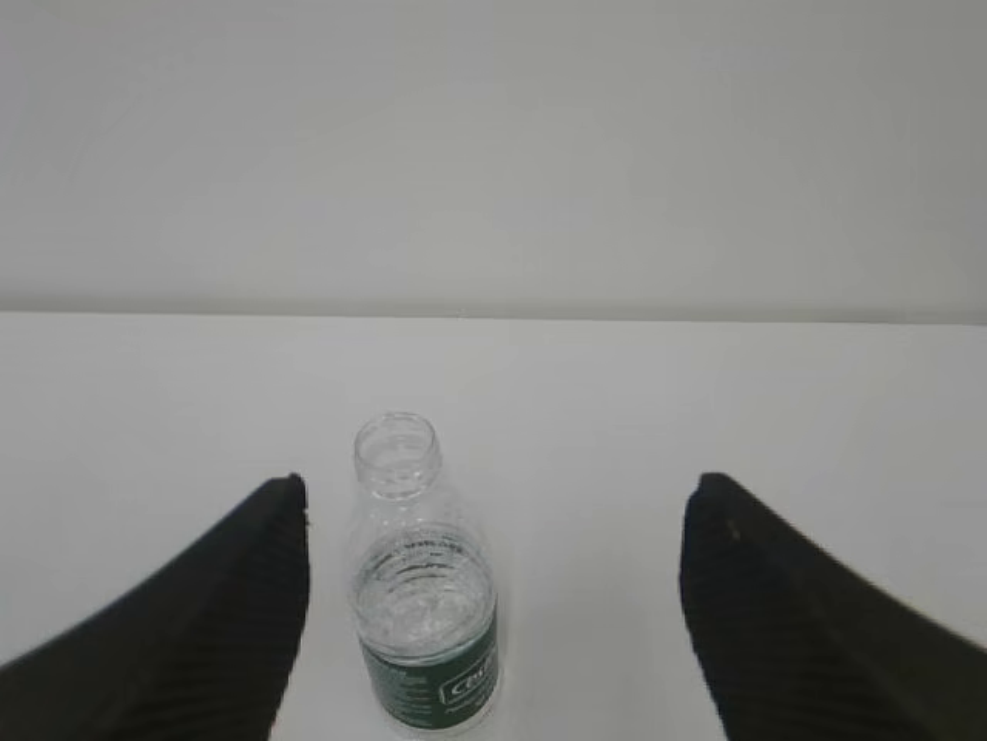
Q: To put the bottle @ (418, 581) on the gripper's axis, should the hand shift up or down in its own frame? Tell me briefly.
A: The gripper should go down.
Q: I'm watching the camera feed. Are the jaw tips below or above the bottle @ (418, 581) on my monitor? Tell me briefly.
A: The jaw tips appear above the bottle @ (418, 581) in the frame.
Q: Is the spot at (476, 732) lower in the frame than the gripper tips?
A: Yes.
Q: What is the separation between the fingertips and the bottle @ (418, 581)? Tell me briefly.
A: Something like 18.6 cm.
